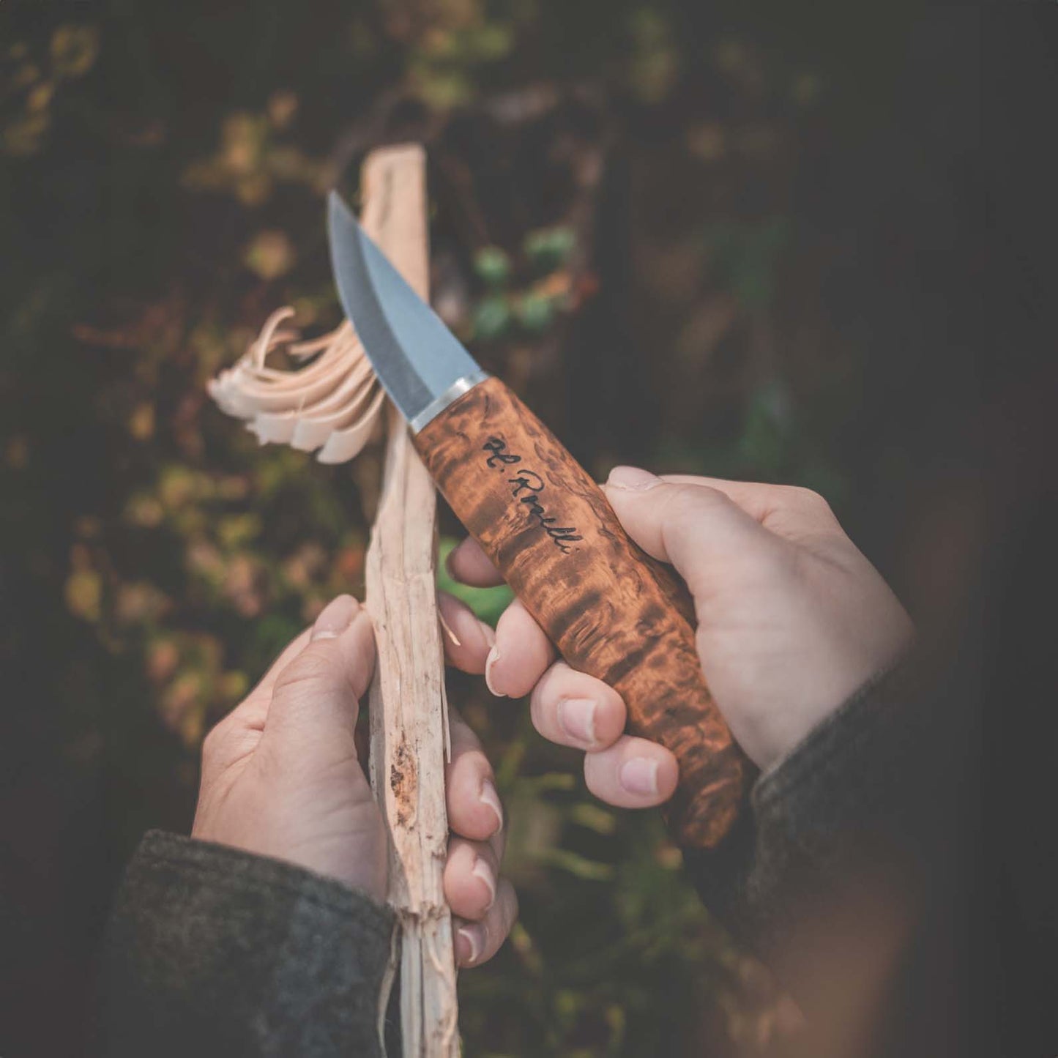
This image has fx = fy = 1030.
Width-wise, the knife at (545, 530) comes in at 1.1 inches.
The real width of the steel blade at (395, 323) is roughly 0.7 inches.
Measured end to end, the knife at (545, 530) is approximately 6.5 inches.
